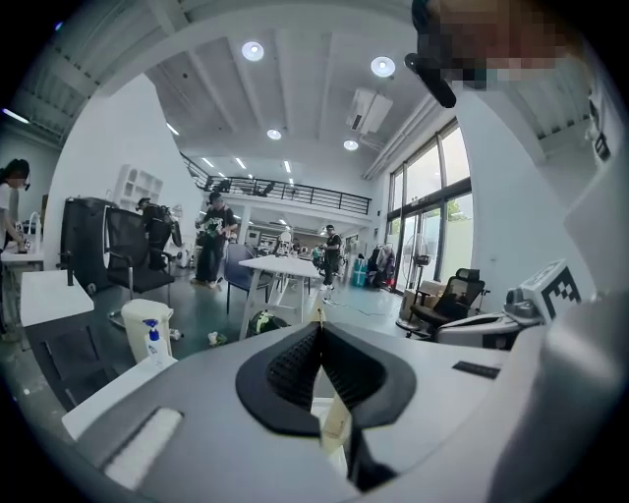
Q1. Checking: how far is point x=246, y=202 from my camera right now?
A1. Roughly 17.7 feet from the viewpoint.

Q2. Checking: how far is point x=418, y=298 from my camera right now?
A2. Roughly 6.8 feet from the viewpoint.

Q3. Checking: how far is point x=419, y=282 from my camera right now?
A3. Roughly 6.3 feet from the viewpoint.

